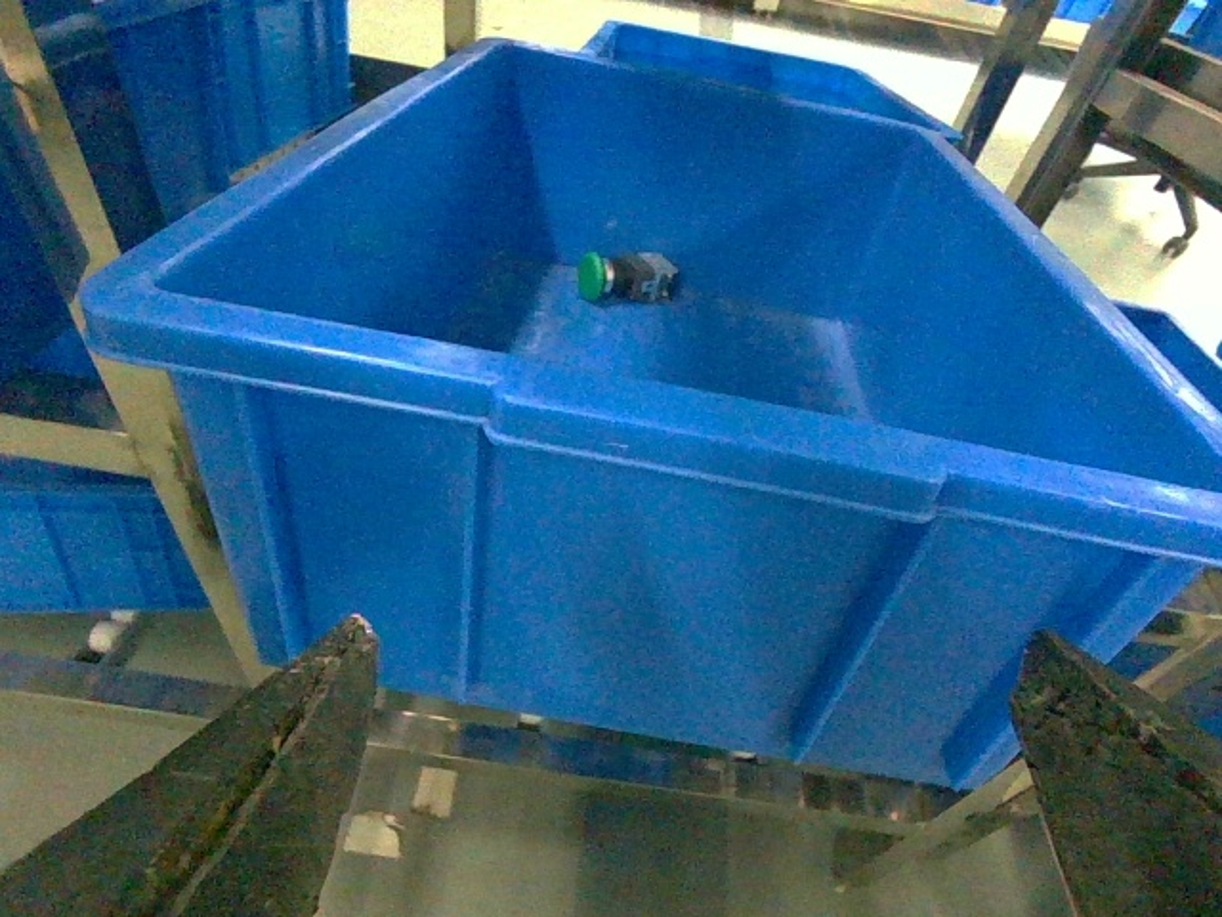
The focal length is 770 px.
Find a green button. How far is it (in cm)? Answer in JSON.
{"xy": [629, 276], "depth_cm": 61.4}
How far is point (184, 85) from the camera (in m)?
0.522
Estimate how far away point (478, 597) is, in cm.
25.6
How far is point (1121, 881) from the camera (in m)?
0.080
